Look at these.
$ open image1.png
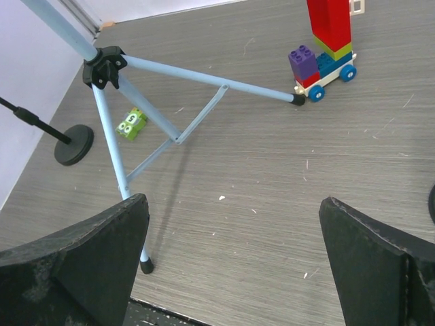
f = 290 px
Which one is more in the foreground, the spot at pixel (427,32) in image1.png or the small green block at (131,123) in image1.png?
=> The spot at pixel (427,32) in image1.png
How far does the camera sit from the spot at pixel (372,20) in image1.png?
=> 53.7 centimetres
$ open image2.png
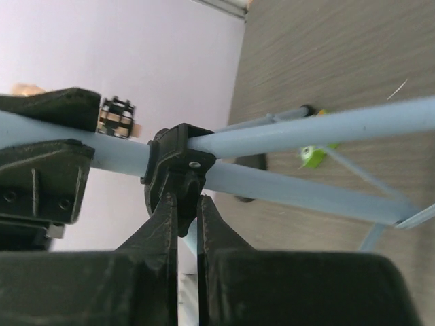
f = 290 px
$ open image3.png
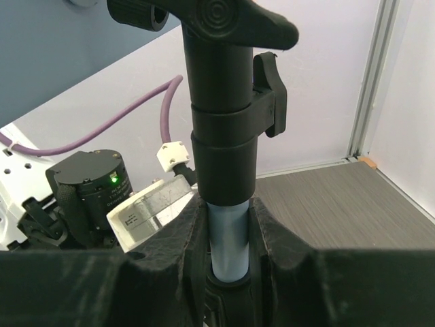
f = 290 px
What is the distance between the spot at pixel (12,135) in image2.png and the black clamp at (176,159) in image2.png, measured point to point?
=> 7.7 centimetres
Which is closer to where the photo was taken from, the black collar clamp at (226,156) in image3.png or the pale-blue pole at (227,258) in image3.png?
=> The black collar clamp
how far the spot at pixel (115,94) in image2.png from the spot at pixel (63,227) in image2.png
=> 56.8 centimetres
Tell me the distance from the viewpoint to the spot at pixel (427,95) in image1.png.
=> 42.9 centimetres
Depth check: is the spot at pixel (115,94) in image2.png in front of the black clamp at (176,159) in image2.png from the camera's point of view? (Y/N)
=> N
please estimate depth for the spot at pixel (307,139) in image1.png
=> 48.3 centimetres
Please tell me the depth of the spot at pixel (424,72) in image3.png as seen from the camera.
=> 60.1 centimetres
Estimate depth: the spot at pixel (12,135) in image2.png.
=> 12.9 centimetres
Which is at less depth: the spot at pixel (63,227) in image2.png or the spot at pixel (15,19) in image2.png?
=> The spot at pixel (63,227) in image2.png
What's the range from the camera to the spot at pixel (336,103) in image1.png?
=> 49.0 centimetres
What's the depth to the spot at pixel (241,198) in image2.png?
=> 55.8 centimetres
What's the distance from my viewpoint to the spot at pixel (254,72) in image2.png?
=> 63.7 centimetres
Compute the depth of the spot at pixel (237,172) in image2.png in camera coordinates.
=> 17.6 centimetres
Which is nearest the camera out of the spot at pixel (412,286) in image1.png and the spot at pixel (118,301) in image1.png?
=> The spot at pixel (412,286) in image1.png
